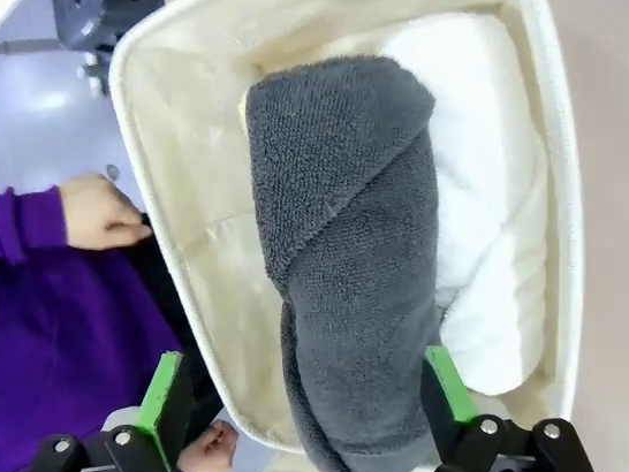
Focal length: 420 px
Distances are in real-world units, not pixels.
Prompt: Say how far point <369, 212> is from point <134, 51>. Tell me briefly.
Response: As the crow flies, point <369, 212> to point <134, 51> is 17.0 cm.

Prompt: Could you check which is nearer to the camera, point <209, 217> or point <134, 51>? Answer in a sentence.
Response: From the camera's viewpoint, the closer of point <209, 217> and point <134, 51> is point <134, 51>.

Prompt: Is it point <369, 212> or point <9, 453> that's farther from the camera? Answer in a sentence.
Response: Between point <369, 212> and point <9, 453>, the greater distance from the camera belongs to point <9, 453>.

